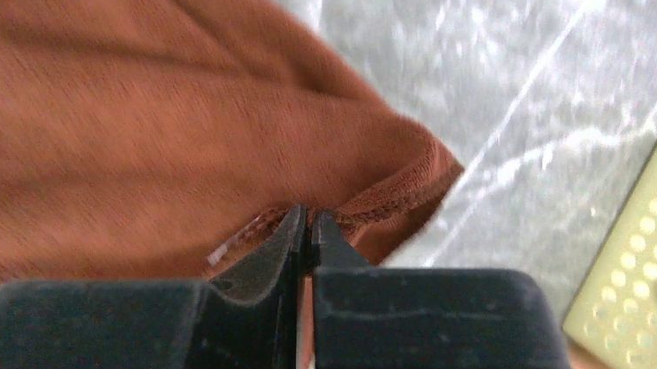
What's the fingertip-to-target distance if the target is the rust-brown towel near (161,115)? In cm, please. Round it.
7
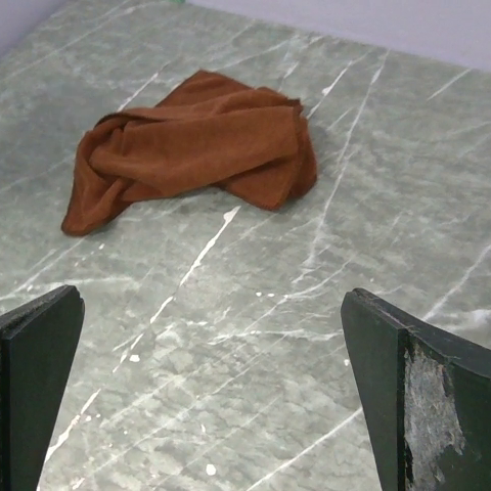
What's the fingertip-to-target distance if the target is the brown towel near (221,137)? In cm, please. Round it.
31
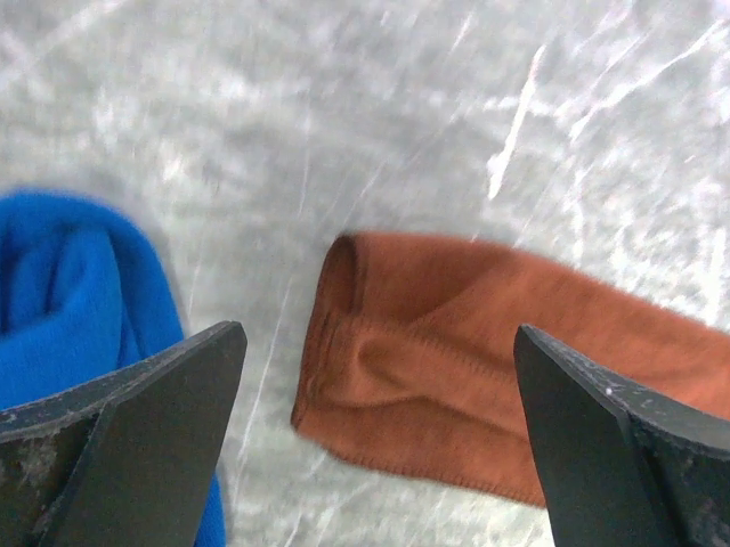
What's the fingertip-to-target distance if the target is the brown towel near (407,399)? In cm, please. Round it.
11
